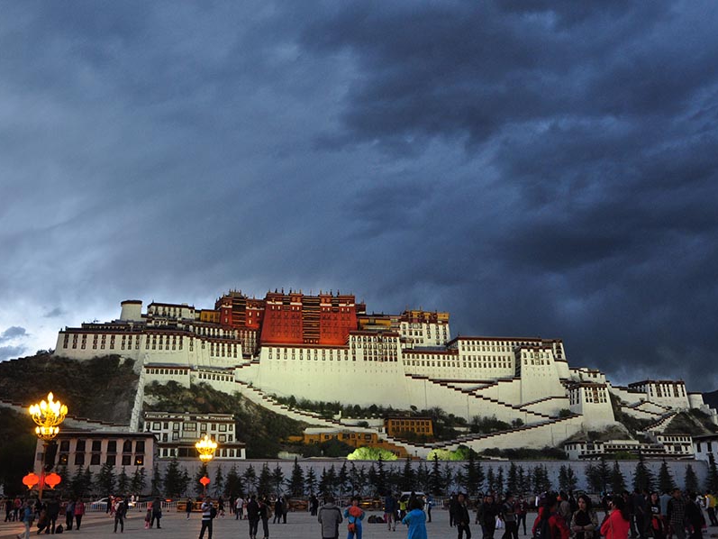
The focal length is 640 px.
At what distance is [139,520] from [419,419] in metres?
52.8

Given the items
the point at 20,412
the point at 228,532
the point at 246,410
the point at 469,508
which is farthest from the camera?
the point at 246,410

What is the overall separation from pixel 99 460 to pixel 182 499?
1234 centimetres

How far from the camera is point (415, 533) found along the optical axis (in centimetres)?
1085

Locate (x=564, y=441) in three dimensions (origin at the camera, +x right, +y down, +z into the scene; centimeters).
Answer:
(2538, 2125, 7906)

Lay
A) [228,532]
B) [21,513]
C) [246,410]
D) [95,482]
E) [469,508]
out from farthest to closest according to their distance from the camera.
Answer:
[246,410], [95,482], [469,508], [21,513], [228,532]

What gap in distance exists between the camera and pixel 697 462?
6824 centimetres

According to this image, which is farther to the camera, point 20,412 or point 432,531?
point 20,412

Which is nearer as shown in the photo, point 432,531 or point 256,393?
point 432,531

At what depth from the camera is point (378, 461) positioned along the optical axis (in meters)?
60.5

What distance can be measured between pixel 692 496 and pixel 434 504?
36577 mm

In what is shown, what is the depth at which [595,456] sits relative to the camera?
7144cm

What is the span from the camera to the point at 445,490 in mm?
60907

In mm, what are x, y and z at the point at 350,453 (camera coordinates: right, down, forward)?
(-866, 19544, 67612)

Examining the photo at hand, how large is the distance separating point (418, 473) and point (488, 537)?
163 feet

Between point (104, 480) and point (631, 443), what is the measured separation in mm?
58303

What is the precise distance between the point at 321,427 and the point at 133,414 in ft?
68.8

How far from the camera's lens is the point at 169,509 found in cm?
4433

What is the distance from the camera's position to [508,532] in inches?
600

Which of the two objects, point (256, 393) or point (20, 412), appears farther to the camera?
point (256, 393)

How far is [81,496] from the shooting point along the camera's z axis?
1898 inches

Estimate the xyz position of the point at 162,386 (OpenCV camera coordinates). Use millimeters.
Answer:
(-23345, 13899, 75751)

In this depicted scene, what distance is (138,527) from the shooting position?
24.7 m
